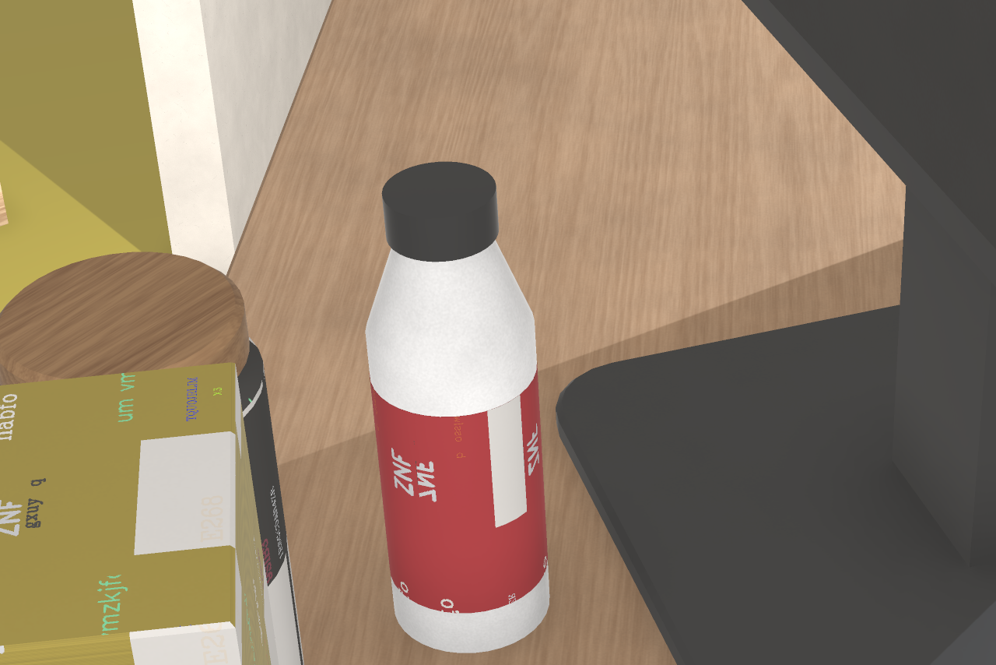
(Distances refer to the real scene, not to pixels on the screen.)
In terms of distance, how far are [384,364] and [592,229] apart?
25.3 cm

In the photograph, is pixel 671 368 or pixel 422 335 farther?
pixel 671 368

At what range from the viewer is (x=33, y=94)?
9.569 ft

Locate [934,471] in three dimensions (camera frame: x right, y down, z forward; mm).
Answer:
(128, 41, 661)

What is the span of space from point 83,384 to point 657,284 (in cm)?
41.6

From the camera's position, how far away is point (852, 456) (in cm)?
69.6

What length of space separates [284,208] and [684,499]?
0.250 metres

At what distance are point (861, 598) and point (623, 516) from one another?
78mm

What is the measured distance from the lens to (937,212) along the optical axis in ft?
1.961

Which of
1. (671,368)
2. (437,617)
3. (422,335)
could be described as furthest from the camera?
(671,368)

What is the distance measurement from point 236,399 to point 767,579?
27.9 cm

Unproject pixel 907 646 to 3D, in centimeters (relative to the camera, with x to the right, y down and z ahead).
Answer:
(11.3, 8.7, 62.2)

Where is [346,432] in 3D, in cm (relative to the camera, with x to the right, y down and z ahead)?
(-5.0, 3.3, 73.9)

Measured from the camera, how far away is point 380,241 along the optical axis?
840mm

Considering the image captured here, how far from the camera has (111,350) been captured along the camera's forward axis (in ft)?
1.724

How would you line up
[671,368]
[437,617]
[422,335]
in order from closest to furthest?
[422,335]
[437,617]
[671,368]

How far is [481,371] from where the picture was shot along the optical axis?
593 millimetres

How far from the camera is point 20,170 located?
9.006ft

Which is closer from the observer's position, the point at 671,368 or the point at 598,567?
the point at 598,567

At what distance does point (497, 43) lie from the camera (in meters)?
0.975

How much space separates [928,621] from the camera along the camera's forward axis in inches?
24.80

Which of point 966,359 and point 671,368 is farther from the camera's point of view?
point 671,368

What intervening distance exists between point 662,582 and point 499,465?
0.234 ft
